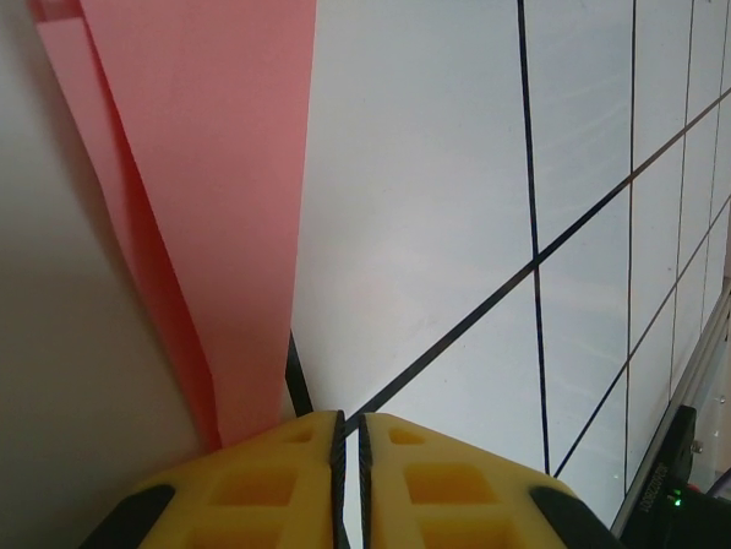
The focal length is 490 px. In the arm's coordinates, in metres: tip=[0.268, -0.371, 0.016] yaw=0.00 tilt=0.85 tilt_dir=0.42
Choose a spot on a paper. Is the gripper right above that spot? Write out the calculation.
Paper: pixel (212, 181)
Going straight down, the gripper lands at: (326, 422)
Offset right in the image ≈ -0.024 m
Offset up in the image ≈ 0.048 m
Image right, in the arm's axes = (cos(yaw), sin(yaw)) = (cos(0.00), sin(0.00)) = (1.000, 0.000)
Image up, in the arm's axes = (-sin(yaw), cos(yaw)) = (0.000, 1.000)
Move = offset right × image right + offset up × image up = -0.024 × (1.000, 0.000) + 0.048 × (0.000, 1.000) = (-0.024, 0.048) m
New position = tip + move = (0.268, -0.371) + (-0.024, 0.048) = (0.244, -0.323) m
Length of the move = √((-0.024)² + 0.048²) = 0.054 m
Lined up (within 0.02 m)? 0.054 ≥ 0.02, so no
